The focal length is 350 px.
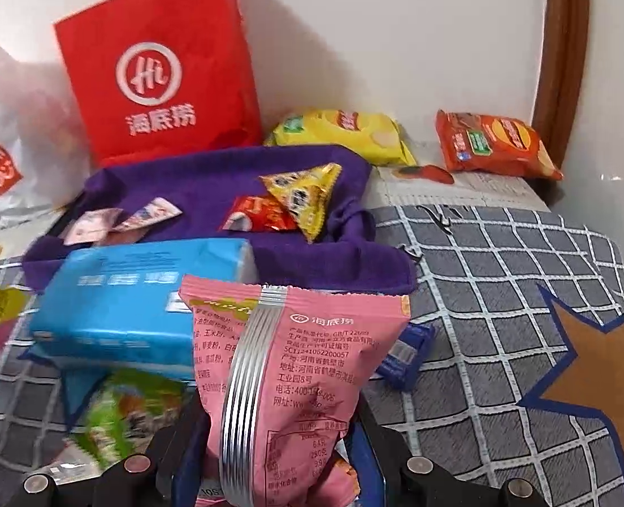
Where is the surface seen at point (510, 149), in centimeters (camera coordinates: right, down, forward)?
(28.5, -15.9, 42.9)

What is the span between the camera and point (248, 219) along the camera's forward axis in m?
0.319

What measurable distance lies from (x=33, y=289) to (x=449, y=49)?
621 mm

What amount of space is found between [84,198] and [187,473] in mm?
410

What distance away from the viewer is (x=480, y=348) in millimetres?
221

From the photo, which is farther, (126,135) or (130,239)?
(126,135)

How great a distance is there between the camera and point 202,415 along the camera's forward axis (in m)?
0.087

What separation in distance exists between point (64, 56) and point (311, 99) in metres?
0.354

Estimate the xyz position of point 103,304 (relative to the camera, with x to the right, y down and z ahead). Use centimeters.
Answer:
(-13.0, 2.8, 19.0)

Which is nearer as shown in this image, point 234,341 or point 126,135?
point 234,341

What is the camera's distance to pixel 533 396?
0.187m

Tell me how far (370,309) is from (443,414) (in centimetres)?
12.4

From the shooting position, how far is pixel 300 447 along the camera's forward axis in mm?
85

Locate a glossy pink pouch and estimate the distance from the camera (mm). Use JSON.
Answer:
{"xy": [295, 377], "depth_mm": 89}

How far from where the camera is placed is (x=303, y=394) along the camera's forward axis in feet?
0.286

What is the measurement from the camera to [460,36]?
414mm

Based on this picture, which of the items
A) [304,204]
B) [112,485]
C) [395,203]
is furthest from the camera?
[395,203]

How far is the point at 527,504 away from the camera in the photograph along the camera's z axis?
0.169 feet

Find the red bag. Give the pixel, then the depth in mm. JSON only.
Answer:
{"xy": [159, 78], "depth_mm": 355}
